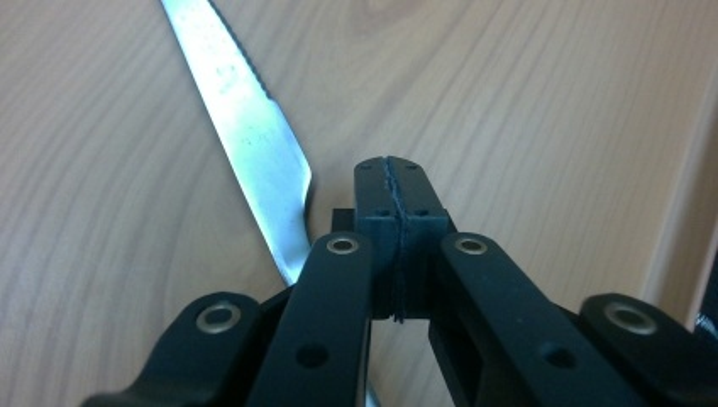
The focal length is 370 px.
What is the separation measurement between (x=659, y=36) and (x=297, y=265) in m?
0.171

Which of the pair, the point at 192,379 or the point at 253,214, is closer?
the point at 192,379

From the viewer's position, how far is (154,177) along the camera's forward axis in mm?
110

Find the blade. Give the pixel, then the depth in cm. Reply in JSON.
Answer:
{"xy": [246, 128], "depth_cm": 11.7}

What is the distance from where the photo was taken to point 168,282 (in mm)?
108

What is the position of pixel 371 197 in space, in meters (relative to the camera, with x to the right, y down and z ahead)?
(0.003, -0.001, 0.085)

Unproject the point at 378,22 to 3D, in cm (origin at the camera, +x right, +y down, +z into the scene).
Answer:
(0.7, -6.4, 12.9)

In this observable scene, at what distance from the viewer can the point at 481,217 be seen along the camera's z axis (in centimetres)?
12.8

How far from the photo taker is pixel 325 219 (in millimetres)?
118

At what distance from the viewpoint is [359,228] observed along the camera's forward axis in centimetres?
7.9

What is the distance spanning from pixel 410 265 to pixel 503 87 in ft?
0.292

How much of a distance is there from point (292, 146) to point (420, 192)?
2.00 inches

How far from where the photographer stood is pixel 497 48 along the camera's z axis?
136 mm

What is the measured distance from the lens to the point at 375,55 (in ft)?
0.418

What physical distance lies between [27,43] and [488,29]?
0.150 m

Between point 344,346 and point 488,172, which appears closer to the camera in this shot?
point 344,346

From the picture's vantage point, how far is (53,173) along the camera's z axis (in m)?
0.105

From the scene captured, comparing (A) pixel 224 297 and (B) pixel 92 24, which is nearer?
(A) pixel 224 297
